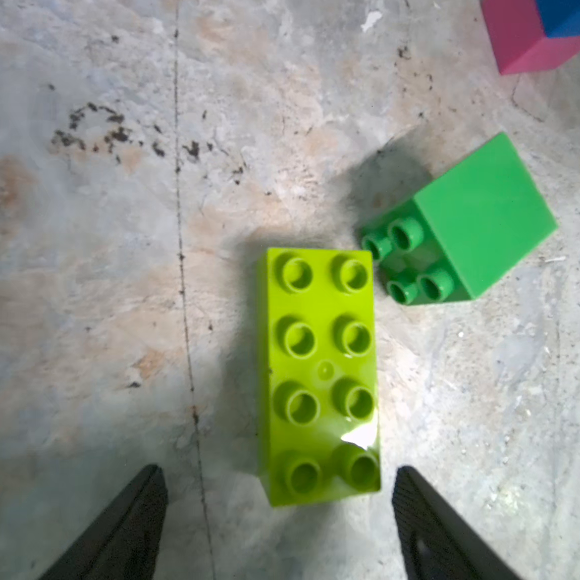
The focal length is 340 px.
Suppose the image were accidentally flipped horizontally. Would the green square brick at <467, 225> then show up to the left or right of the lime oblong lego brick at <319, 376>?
left
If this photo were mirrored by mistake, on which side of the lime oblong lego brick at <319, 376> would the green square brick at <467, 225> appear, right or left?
left
